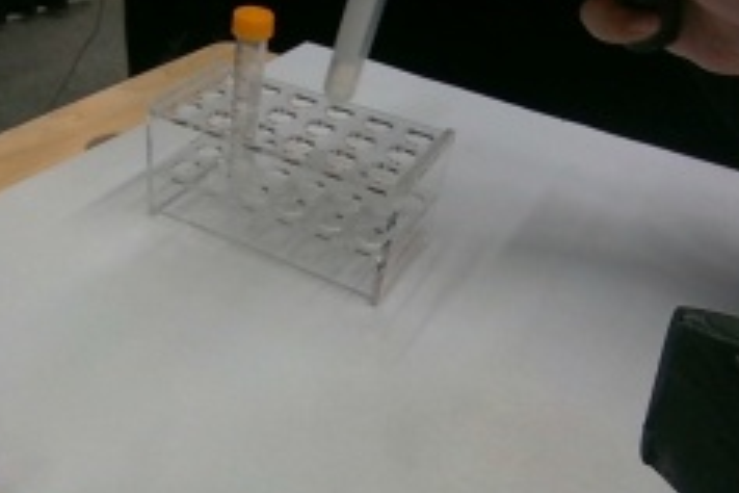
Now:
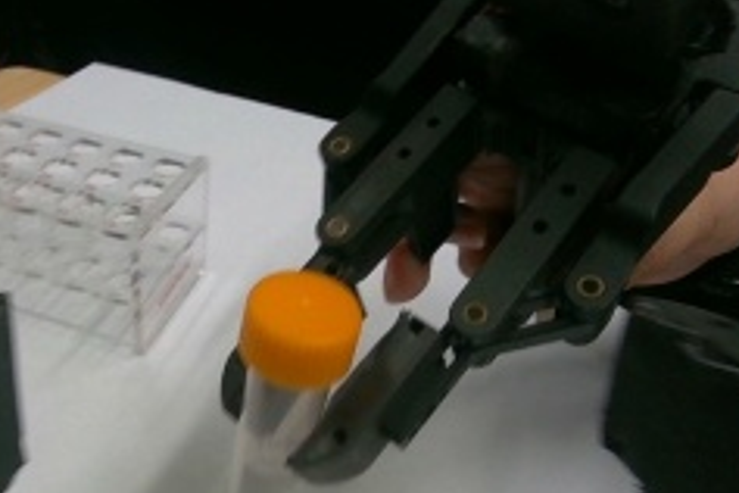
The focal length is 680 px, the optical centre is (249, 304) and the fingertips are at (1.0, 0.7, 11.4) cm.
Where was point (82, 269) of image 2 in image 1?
[330, 221]
